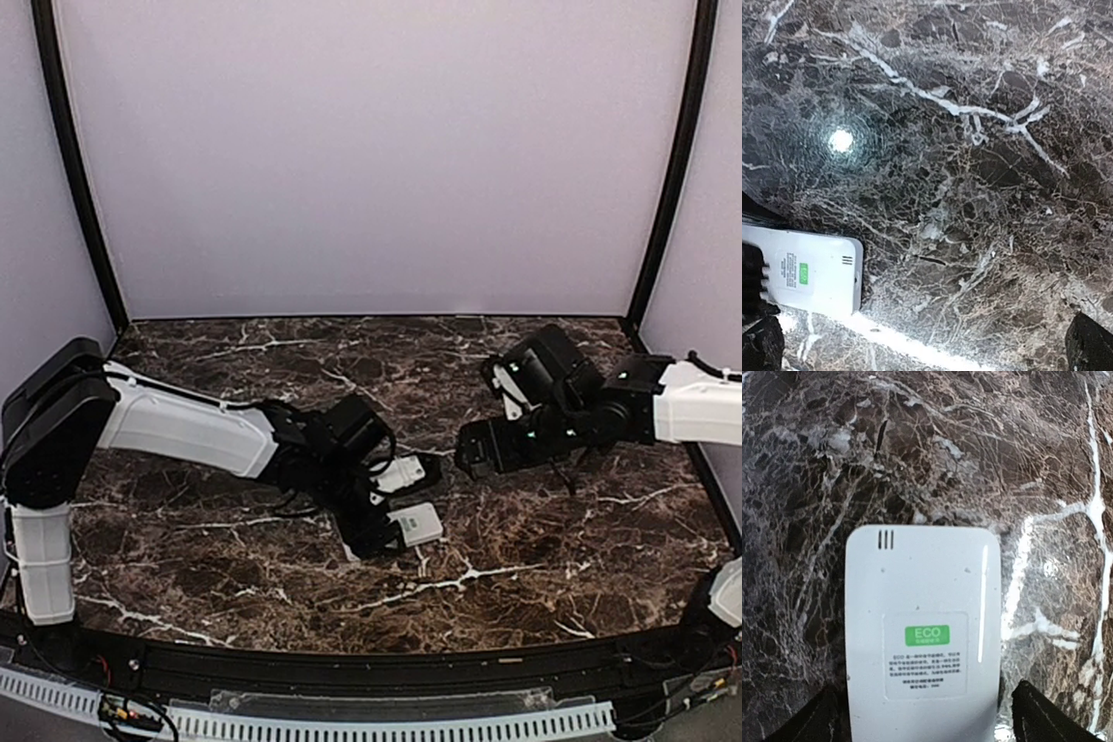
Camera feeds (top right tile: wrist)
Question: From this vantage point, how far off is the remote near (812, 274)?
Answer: 20.8 cm.

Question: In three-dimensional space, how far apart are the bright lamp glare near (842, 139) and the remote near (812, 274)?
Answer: 9.8 cm.

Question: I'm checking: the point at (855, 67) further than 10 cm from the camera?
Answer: Yes.

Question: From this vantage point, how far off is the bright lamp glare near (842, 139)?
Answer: 23.3 cm.

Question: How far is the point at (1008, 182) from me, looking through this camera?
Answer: 21.1 cm.

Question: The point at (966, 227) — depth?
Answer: 21.2 cm.

